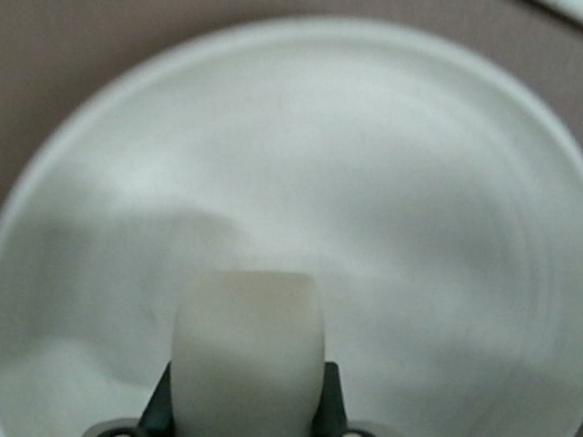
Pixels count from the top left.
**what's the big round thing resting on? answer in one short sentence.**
it's resting on a brownish surface.

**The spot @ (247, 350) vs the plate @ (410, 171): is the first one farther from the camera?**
Nope.

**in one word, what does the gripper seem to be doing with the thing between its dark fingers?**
holding

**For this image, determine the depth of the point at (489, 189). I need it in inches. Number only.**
7.6

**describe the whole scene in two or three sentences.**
a blurry close-up looks down at a large, round, whitish plate on a brownish surface. at the bottom, a smooth, pale, rounded block sits between the dark fingers of a gripper. soft shadows fall across the plate, and nothing else is clearly visible on it.

